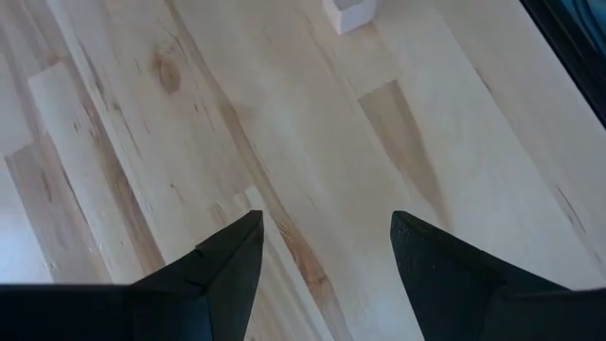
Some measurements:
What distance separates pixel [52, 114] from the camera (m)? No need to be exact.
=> approximately 0.25 m
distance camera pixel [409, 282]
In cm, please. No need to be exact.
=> approximately 9 cm
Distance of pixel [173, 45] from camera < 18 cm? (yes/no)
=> no
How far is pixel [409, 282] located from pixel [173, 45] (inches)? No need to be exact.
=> approximately 9 in
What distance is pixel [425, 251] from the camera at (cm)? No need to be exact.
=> approximately 8 cm
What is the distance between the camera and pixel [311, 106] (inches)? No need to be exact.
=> approximately 9 in
